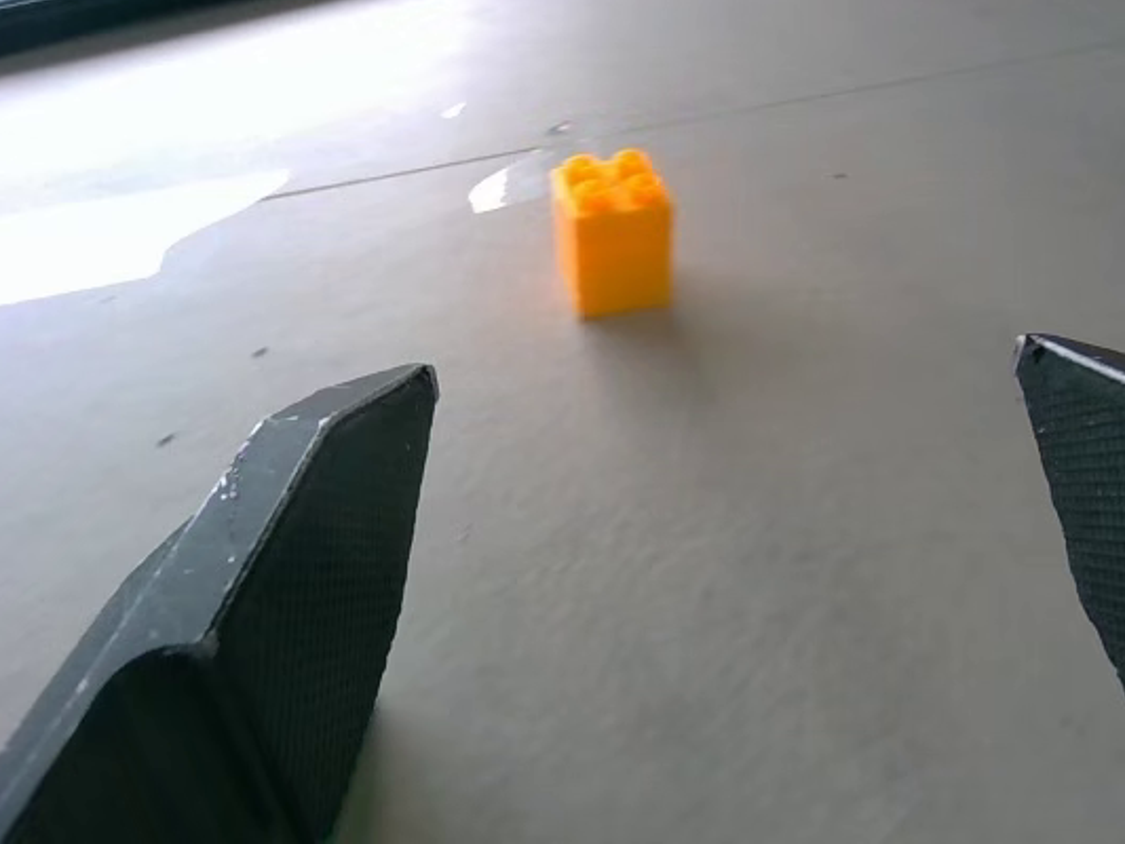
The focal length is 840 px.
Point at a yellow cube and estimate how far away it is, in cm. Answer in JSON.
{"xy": [613, 231], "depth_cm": 23.2}
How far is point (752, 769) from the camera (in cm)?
14.4
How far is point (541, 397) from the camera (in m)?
0.218
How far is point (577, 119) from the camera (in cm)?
35.2
